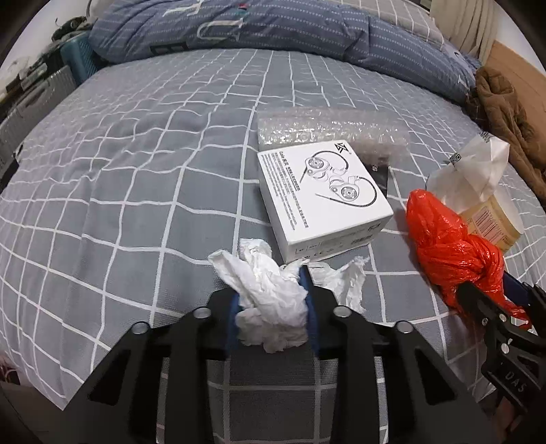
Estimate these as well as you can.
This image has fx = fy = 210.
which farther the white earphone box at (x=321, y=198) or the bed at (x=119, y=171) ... the bed
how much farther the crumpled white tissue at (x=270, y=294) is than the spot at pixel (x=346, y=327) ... 1 inch
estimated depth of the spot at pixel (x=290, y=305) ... 4 inches
